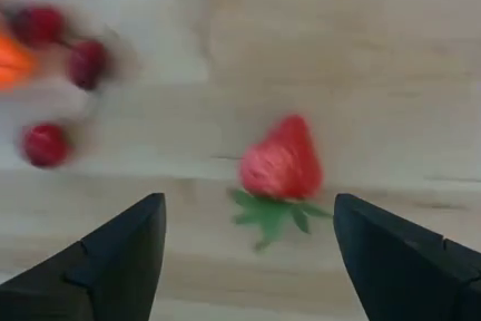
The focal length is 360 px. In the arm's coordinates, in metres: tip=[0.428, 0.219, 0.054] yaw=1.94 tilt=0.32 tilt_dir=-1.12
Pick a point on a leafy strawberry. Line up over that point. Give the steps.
Leafy strawberry: at (282, 162)
Where the gripper would land: (280, 166)
Offset right in the picture: about 0.001 m
Offset up in the picture: about 0.002 m
Picture right, in the arm's axes = (cos(yaw), sin(yaw)) = (cos(1.94), sin(1.94)) = (-0.361, 0.933)
Picture up, in the arm's axes = (-sin(yaw), cos(yaw)) = (-0.933, -0.361)
Move = offset right * picture right + offset up * picture up = 0.001 * (-0.361, 0.933) + 0.002 * (-0.933, -0.361) = (-0.002, 0.000) m
Goal = tip + move = (0.428, 0.219) + (-0.002, 0.000) = (0.426, 0.219) m
Distance to move = sqrt((-0.002)^2 + 0.000^2) = 0.002 m
Lined up already (within 0.02 m)? 0.002 < 0.02, so yes
